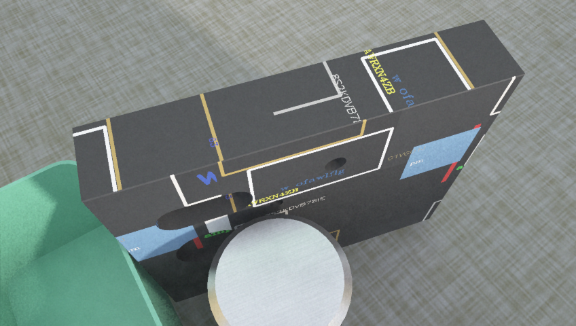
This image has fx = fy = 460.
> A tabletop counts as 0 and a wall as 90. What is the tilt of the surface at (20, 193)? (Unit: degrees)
90
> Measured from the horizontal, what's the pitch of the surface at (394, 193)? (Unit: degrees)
90
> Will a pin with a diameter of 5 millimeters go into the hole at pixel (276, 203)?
Yes.
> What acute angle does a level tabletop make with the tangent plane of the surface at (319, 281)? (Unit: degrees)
0
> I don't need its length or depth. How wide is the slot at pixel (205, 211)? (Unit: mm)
21
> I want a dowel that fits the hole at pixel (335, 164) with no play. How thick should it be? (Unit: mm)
11
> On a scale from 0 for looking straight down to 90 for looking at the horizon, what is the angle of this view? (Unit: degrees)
30
